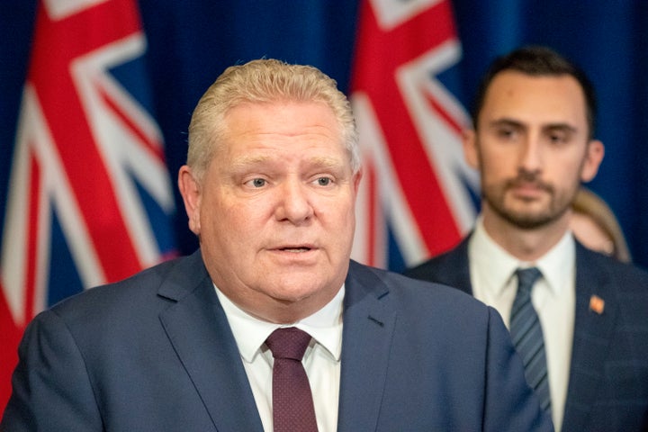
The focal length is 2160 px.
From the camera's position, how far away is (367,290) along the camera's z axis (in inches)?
178

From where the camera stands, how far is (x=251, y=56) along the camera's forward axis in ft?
22.9

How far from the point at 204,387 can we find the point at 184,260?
21.9 inches

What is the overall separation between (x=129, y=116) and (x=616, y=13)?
1.98 meters

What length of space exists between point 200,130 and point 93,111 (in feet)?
8.25

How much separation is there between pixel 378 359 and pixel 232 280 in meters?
0.33

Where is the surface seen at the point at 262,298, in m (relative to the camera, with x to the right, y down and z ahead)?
(-0.12, 0.16, 4.18)

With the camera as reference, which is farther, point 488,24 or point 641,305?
point 488,24

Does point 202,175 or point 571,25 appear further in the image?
point 571,25

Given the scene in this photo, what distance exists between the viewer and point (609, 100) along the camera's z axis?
25.8 ft

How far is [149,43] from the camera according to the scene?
22.7ft

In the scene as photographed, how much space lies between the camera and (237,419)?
3.94m

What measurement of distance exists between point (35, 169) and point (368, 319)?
2.46 metres

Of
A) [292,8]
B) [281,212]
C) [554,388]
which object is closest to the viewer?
[281,212]

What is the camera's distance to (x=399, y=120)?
7480mm

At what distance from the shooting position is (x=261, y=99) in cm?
414

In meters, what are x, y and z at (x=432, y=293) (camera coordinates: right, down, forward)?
(0.23, 0.17, 4.61)

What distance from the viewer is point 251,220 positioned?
13.2 ft

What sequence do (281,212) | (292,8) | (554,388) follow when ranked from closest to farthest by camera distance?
1. (281,212)
2. (554,388)
3. (292,8)

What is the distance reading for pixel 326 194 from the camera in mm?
4109

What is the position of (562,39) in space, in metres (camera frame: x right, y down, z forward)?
(0.86, -0.64, 7.82)

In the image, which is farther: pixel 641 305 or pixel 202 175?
pixel 641 305

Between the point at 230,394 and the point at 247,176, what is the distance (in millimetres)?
415
